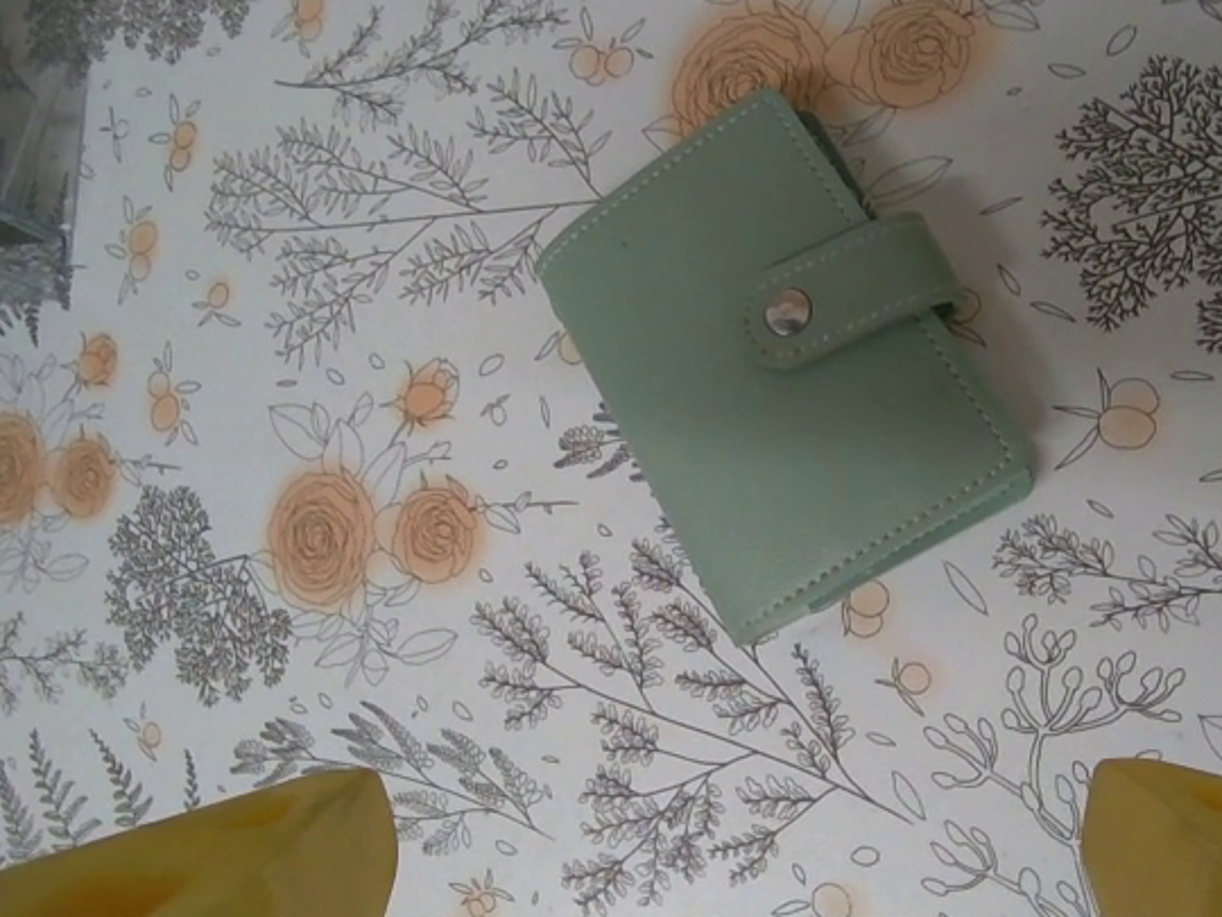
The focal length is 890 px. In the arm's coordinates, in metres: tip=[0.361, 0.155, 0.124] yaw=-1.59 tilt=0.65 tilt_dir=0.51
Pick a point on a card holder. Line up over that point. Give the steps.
Card holder: pixel (815, 433)
Where the gripper would land: (914, 679)
Error right in the picture: about -0.016 m
Error up in the picture: about 0.054 m
Picture right, in the arm's axes = (cos(yaw), sin(yaw)) = (cos(-1.59), sin(-1.59)) = (-0.019, -1.000)
Picture up, in the arm's axes = (-sin(yaw), cos(yaw)) = (1.000, -0.019)
Move = error right * picture right + error up * picture up = -0.016 * (-0.019, -1.000) + 0.054 * (1.000, -0.019) = (0.054, 0.015) m
Target = tip + move = (0.361, 0.155) + (0.054, 0.015) = (0.415, 0.170) m
Distance to move = sqrt(0.054^2 + 0.015^2) = 0.056 m
Lined up already (within 0.02 m)? 0.056 >= 0.02, so no
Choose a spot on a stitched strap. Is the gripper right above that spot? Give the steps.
Stitched strap: pixel (881, 275)
Where the gripper would land: (914, 679)
Error right in the picture: about 0.001 m
Error up in the picture: about 0.084 m
Picture right, in the arm's axes = (cos(yaw), sin(yaw)) = (cos(-1.59), sin(-1.59)) = (-0.019, -1.000)
Picture up, in the arm's axes = (-sin(yaw), cos(yaw)) = (1.000, -0.019)
Move = error right * picture right + error up * picture up = 0.001 * (-0.019, -1.000) + 0.084 * (1.000, -0.019) = (0.084, -0.003) m
Target = tip + move = (0.361, 0.155) + (0.084, -0.003) = (0.445, 0.152) m
Distance to move = sqrt(0.084^2 + (-0.003)^2) = 0.084 m
Lined up (within 0.02 m)? 0.084 >= 0.02, so no
